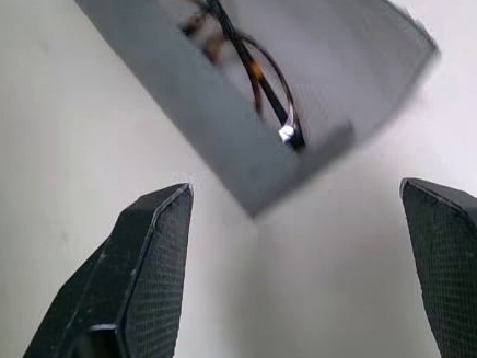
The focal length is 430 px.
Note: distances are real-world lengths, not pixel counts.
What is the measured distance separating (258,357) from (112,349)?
3.37 inches

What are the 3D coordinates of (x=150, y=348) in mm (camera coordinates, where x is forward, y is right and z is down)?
(68, -14, 27)

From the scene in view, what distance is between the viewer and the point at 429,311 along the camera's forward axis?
0.084m

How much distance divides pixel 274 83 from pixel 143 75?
6.0 cm

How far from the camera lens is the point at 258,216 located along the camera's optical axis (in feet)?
0.545

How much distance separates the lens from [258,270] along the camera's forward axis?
0.153m

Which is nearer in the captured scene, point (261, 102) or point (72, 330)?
point (72, 330)

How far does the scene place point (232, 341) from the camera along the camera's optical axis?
0.137 meters

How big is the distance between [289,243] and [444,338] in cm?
8.5

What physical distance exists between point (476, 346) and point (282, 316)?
8.2 cm

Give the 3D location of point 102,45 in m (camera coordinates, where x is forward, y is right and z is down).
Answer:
(0.205, -0.065, -0.063)

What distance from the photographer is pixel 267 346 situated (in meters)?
0.137

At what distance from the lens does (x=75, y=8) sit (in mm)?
213

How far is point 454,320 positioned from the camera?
0.240 ft

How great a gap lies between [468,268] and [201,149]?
4.81 inches

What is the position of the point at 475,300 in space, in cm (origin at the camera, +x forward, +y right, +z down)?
(6.7, 3.8, 1.9)

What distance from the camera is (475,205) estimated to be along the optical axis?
0.075 metres

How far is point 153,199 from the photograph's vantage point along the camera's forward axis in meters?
0.086

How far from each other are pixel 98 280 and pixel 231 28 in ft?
0.577
